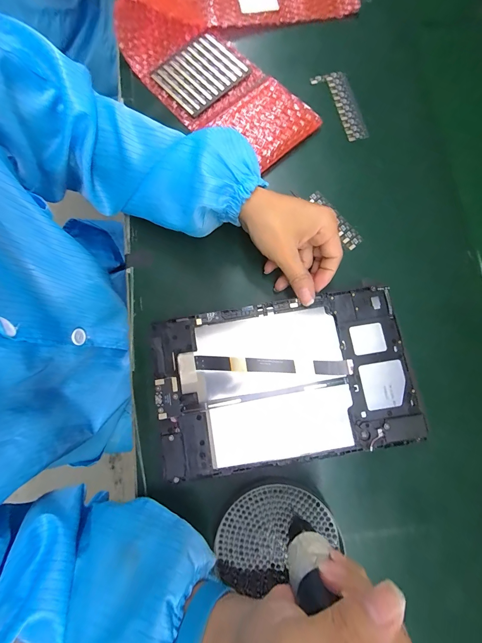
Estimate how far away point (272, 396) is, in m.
0.264
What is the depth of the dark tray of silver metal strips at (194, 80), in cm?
35.8
